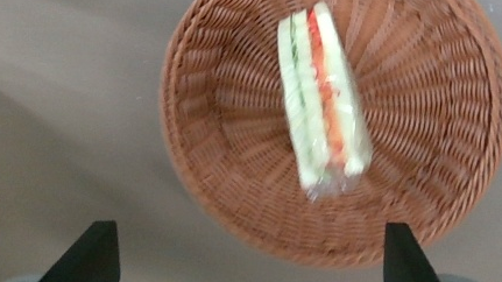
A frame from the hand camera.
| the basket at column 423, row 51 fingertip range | 282 millimetres |
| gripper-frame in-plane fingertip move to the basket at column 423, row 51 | right 133 millimetres, up 41 millimetres |
